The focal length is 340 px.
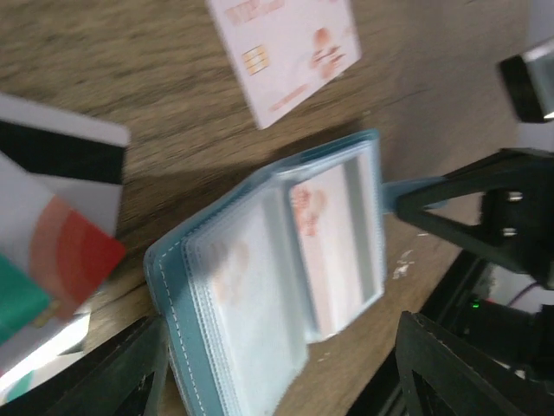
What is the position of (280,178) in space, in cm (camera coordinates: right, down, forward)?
(0.0, -1.3, 14.0)

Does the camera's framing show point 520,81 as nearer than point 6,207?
No

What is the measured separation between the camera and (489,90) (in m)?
0.374

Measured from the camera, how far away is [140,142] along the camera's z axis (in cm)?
11.1

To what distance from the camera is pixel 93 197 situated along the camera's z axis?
103 millimetres

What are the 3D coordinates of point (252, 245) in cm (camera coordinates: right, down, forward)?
(-1.1, 1.3, 13.1)

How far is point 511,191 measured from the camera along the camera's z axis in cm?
18.7

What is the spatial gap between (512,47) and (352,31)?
14.16 inches

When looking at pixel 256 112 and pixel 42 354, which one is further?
pixel 256 112

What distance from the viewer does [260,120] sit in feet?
0.478

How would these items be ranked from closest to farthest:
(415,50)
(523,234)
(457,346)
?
(457,346), (523,234), (415,50)

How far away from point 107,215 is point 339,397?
8.04 inches

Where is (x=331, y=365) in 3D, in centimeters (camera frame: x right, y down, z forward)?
(3.3, 10.0, 22.0)

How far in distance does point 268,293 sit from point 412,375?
0.068 m

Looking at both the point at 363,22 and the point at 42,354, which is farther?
the point at 363,22

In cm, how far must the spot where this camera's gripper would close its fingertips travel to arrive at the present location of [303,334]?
7.4

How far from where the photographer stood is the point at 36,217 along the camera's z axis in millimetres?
92

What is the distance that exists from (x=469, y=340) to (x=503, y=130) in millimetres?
272

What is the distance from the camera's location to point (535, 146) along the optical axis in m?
0.539

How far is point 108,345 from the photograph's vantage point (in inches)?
2.89

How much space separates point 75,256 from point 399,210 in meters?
0.179

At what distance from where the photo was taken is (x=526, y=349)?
1.108 feet

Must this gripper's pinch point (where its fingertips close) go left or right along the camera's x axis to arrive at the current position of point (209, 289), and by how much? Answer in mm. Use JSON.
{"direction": "left", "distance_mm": 25}

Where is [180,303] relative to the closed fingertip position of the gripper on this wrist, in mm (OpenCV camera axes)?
(-35, -3, 19)

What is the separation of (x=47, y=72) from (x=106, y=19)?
0.078ft

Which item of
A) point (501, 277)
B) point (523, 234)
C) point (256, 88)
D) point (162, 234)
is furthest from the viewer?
point (501, 277)

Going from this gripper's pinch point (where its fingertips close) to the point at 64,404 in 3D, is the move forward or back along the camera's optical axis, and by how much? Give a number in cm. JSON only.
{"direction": "back", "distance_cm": 4.1}
